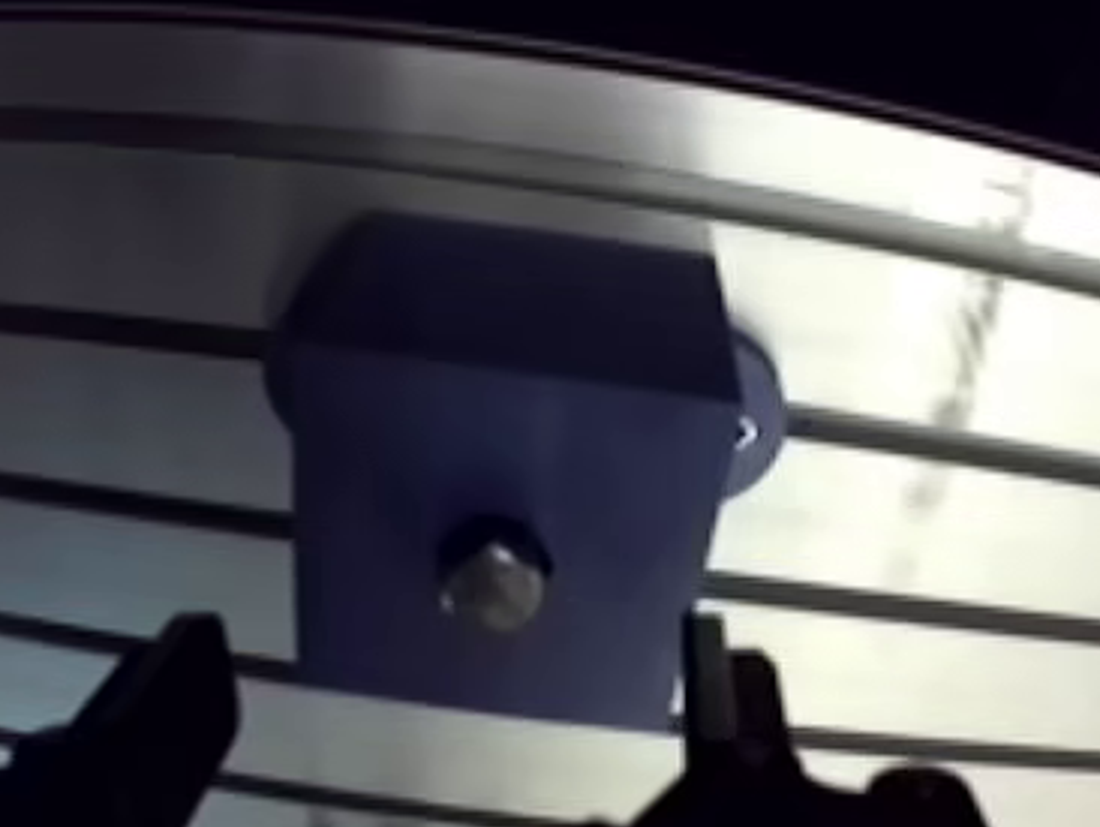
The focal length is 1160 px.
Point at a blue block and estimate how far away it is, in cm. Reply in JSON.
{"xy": [503, 380], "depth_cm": 18.5}
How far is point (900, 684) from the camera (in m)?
0.32
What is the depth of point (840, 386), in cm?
26.3
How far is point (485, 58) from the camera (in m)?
0.22
